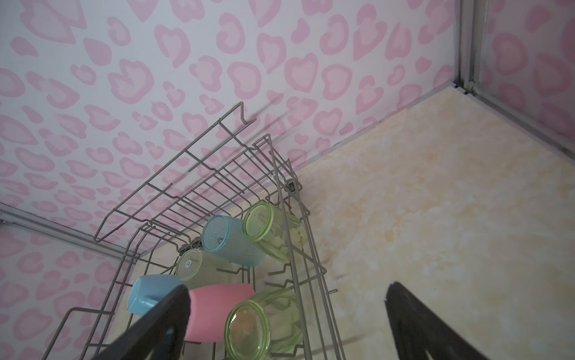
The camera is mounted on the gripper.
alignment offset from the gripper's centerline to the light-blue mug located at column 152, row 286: Left by 10.5 in, then down by 10.8 in.
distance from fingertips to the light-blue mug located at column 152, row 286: 17.3 in.
